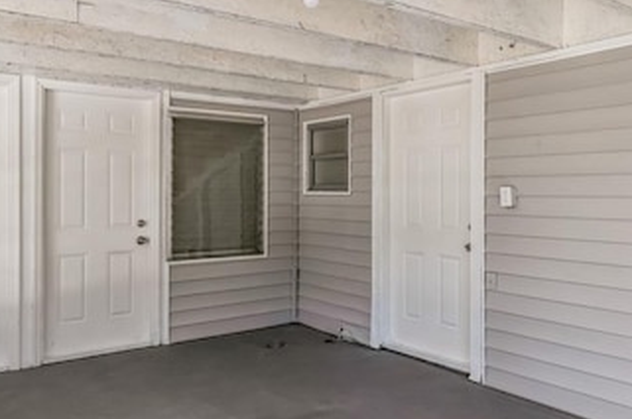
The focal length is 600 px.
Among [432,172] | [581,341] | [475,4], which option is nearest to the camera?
[475,4]

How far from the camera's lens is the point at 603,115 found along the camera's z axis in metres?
3.29

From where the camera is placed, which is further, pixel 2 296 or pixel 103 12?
pixel 2 296

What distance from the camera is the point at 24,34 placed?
3.54 metres

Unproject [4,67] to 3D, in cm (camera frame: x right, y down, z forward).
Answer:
(-224, -103, 447)

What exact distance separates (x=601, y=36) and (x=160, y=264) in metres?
3.85

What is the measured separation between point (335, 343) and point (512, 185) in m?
2.23

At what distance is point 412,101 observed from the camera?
4.75m

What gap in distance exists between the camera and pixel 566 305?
3.52 m

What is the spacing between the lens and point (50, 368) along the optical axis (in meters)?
4.65

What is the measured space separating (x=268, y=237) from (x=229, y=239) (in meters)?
0.39

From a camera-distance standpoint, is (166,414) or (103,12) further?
(166,414)

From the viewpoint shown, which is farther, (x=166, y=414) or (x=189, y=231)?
(x=189, y=231)

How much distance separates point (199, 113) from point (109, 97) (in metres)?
0.77

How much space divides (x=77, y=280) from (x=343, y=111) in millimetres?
2629

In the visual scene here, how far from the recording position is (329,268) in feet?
18.5

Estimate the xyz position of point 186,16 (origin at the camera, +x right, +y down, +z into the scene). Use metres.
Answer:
(-0.71, -1.07, 3.35)

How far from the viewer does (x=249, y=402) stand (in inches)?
152

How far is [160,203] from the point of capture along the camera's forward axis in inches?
207

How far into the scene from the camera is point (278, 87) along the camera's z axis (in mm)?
5349

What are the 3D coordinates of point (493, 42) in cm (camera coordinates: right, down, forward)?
(117, -111, 388)

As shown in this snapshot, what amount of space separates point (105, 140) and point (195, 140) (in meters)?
0.79

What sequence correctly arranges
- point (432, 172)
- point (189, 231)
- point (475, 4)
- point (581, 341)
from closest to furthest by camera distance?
point (475, 4) → point (581, 341) → point (432, 172) → point (189, 231)
